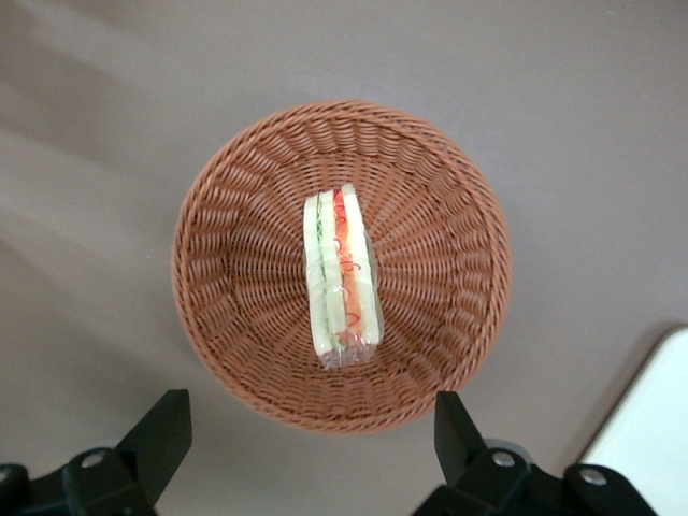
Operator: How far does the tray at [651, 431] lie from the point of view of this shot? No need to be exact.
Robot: Approx. 42 cm.
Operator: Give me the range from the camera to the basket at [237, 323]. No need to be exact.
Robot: Approx. 41 cm.
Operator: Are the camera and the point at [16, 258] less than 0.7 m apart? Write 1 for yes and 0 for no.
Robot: 1
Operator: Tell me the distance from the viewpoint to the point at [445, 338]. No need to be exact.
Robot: Approx. 39 cm.
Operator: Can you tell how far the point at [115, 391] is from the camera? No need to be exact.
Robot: Approx. 45 cm.
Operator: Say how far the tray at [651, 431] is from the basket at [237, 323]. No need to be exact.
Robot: Approx. 44 cm.
